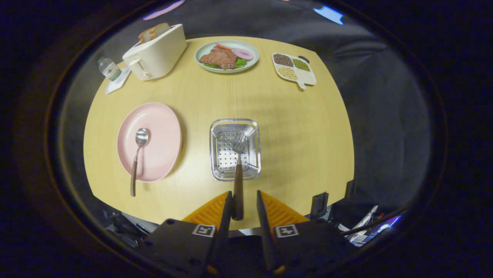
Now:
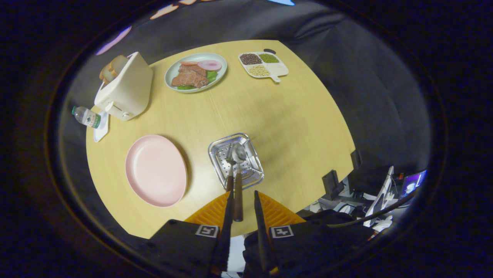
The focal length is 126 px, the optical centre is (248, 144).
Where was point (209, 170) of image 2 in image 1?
[204, 152]
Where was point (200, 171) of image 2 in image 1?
[192, 151]
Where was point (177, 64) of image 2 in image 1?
[212, 44]
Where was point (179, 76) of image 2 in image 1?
[209, 54]
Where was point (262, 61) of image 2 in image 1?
[294, 66]
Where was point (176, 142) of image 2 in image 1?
[180, 115]
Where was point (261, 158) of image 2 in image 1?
[262, 156]
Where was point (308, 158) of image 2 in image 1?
[306, 172]
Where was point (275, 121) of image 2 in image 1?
[288, 124]
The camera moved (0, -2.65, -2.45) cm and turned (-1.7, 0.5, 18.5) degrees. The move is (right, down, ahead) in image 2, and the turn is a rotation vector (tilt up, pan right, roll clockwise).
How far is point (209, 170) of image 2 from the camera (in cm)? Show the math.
Match in image 1: (204, 152)
Lens distortion: too large to triangulate
Depth ≈ 30.6 cm
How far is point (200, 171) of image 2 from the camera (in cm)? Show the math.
Match in image 1: (192, 151)
Lens distortion: too large to triangulate
Depth ≈ 30.2 cm
